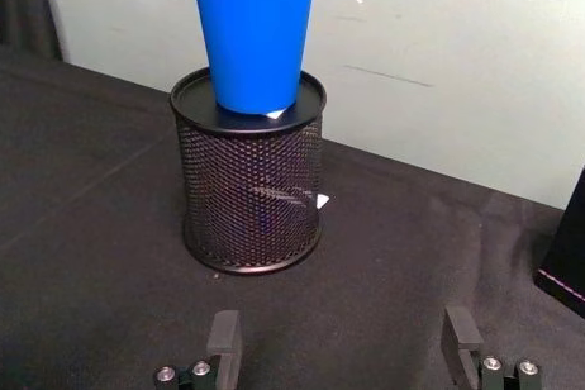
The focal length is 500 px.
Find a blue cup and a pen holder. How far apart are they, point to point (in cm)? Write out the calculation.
Blue cup: pixel (252, 14), depth ≈ 21.9 cm
Pen holder: pixel (252, 182), depth ≈ 25.3 cm
Difference across the image ≈ 7.5 cm
Depth difference = 25.3 − 21.9 = 3.4 cm
Distance = √(difference across the image² + depth difference²) = √(7.5² + 3.4²) = 8.2 cm
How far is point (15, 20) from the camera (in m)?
0.857
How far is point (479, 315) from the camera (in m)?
0.271
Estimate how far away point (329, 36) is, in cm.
66.9
